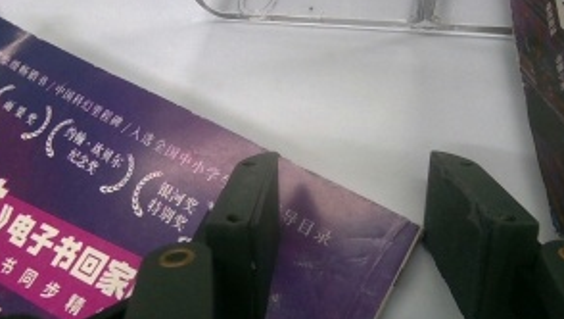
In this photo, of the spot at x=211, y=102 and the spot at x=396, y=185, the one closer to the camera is the spot at x=396, y=185.
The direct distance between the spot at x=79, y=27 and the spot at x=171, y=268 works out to 15.6 cm.
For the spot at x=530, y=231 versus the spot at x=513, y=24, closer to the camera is the spot at x=530, y=231.
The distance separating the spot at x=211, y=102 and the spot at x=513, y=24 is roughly 9.6 cm.
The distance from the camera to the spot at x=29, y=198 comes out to 13.4 cm.
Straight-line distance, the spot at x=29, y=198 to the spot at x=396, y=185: 11.1 cm.
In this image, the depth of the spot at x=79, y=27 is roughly 18.4 cm.
